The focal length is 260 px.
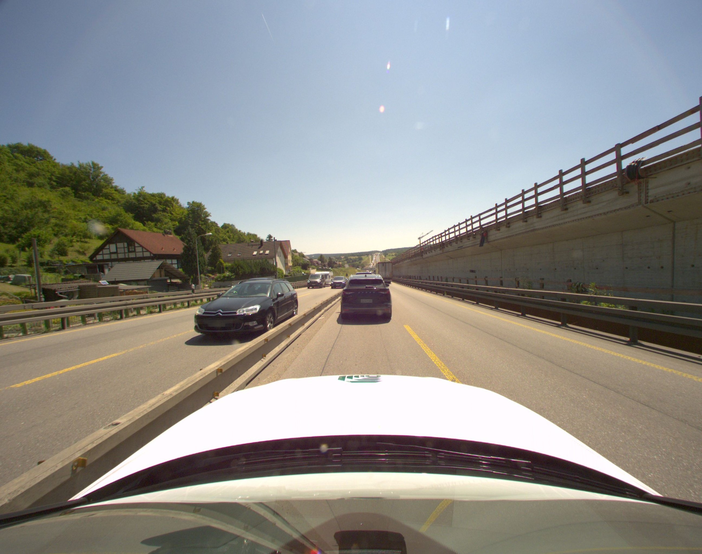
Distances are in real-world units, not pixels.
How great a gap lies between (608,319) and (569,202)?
23.7ft

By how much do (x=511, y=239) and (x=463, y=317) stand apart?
9493 mm

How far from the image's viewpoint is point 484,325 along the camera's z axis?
7.83 metres

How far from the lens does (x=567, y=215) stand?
37.0 ft

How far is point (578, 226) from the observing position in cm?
1109

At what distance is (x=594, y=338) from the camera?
19.9 feet

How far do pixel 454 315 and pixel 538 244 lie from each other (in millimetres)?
8687

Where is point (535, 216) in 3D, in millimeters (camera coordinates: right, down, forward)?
(9102, -2944, 13348)

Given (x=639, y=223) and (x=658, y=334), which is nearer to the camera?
(x=658, y=334)

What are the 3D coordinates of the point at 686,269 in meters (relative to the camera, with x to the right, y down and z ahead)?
(10.16, -0.19, 8.07)

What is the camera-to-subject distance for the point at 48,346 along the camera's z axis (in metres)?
6.24

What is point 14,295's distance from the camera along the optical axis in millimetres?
20904

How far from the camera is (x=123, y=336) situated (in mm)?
7163

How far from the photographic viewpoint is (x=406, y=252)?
5299 cm

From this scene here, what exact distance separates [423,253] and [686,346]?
104ft

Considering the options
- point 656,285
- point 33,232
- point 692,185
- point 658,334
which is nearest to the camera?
point 658,334

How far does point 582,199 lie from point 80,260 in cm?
5293

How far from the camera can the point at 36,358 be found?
5254mm

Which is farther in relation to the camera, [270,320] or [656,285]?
[656,285]

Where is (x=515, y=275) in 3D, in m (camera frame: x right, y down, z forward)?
(10.34, 0.00, 16.98)

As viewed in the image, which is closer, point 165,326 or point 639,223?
point 165,326

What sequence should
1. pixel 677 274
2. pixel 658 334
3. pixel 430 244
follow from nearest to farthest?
pixel 658 334 < pixel 677 274 < pixel 430 244

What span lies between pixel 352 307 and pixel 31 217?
5767cm
